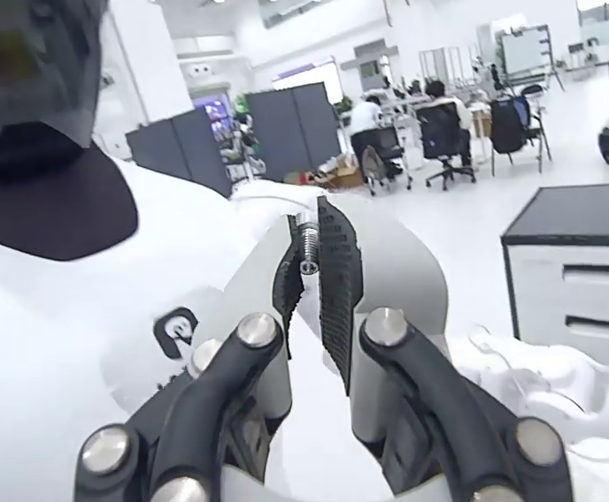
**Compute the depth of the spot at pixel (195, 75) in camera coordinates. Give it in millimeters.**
6573

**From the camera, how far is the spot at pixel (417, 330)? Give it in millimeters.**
87

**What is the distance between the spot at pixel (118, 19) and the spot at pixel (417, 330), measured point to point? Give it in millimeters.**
6068

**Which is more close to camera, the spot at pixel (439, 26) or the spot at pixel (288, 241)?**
spot at pixel (288, 241)

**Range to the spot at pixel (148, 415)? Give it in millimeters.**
81

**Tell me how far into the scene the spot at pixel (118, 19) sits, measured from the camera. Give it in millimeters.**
5001

